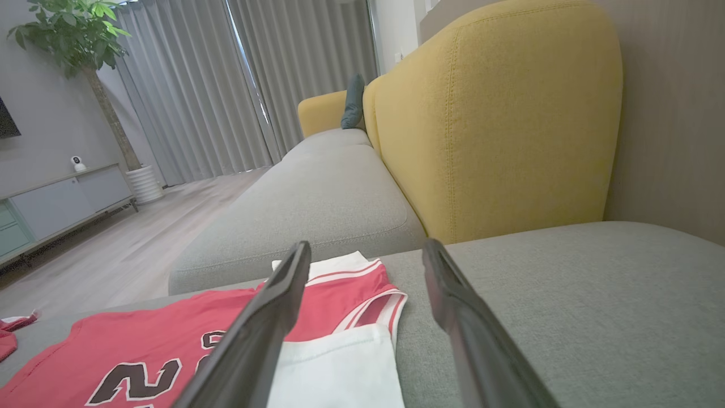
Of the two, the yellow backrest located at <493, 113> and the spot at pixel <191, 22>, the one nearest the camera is the yellow backrest located at <493, 113>.
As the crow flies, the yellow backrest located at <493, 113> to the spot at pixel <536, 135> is 3 inches.
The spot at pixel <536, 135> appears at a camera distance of 17 inches.
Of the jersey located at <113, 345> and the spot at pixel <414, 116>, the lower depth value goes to the jersey located at <113, 345>.
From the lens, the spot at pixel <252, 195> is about 35 inches away.
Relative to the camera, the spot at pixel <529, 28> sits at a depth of 15 inches.
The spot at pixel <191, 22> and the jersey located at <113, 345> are 158 inches apart.
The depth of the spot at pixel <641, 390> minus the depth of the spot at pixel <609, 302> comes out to -3 inches.
